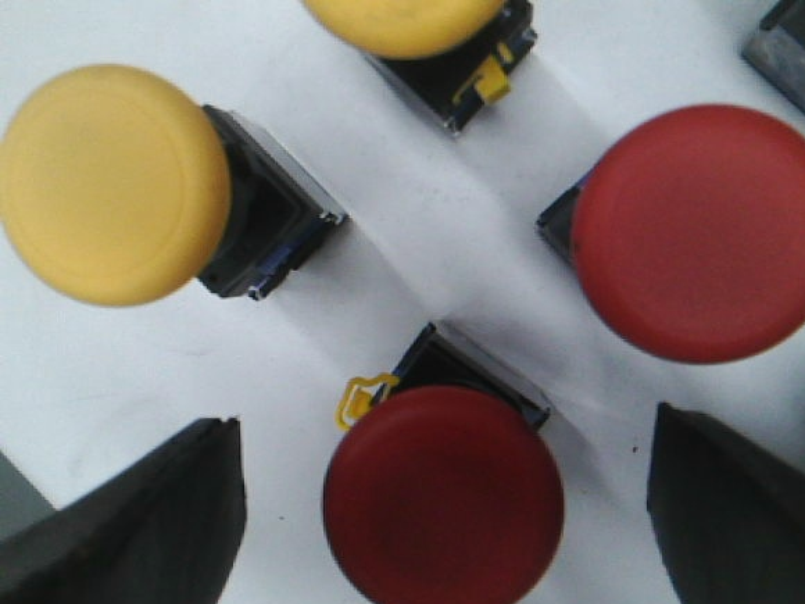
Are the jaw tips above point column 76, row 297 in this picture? no
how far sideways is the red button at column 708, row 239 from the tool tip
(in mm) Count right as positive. +39
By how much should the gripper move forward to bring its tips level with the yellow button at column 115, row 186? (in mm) 9
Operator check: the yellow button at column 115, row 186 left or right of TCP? left
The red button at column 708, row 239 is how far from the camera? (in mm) 101
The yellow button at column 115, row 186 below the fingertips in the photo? no
